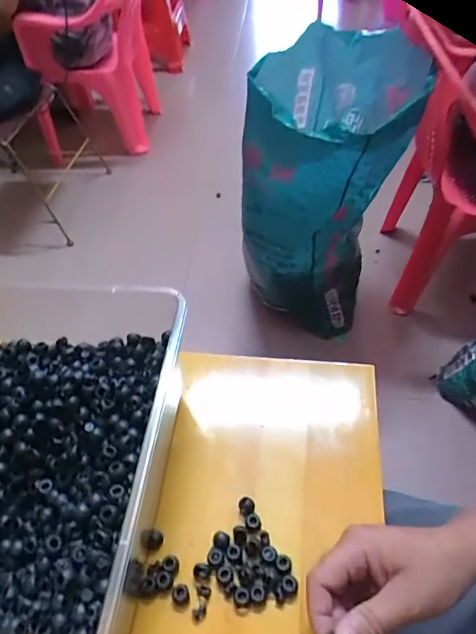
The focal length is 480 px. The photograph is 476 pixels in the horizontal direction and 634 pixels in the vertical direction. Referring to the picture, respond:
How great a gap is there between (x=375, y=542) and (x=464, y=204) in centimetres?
83.1

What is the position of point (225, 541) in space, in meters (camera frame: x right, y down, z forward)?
(-0.011, 0.205, 0.433)

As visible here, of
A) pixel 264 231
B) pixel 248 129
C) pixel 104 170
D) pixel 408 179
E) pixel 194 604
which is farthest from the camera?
pixel 104 170

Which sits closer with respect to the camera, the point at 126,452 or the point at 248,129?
the point at 126,452

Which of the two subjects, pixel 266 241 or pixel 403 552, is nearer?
pixel 403 552

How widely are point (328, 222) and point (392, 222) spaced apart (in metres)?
0.488

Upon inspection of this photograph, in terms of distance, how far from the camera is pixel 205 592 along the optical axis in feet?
1.345

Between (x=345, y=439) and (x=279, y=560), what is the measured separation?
7.96 inches

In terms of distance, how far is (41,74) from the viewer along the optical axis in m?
1.551

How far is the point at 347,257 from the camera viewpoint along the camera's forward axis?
107.7cm

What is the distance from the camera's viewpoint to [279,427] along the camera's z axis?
0.578 meters

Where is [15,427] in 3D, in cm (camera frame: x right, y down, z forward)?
(-21.3, 10.6, 45.6)

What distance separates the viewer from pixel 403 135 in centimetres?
81.7

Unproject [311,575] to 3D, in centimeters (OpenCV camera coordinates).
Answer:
(5.4, 19.2, 35.2)

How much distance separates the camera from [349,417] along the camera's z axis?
0.576 metres

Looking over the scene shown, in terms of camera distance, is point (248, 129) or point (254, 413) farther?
point (248, 129)

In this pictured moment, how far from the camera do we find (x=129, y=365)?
470mm

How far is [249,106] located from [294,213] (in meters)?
0.224

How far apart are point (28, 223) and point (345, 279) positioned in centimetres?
100.6

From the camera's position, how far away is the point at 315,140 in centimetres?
76.4

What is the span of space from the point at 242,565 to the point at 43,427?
225mm

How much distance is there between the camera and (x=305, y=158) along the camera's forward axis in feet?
2.643

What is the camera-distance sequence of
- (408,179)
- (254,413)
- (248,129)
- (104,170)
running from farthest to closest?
(104,170)
(408,179)
(248,129)
(254,413)
